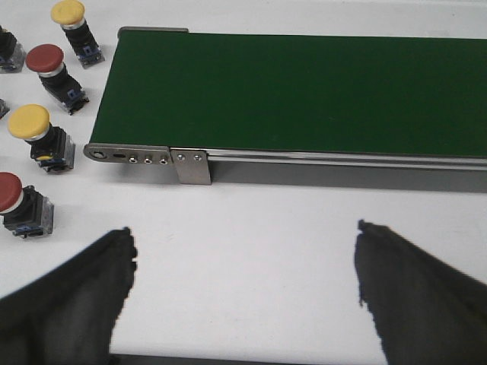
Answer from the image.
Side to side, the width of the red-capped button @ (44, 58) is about 3.7 centimeters.
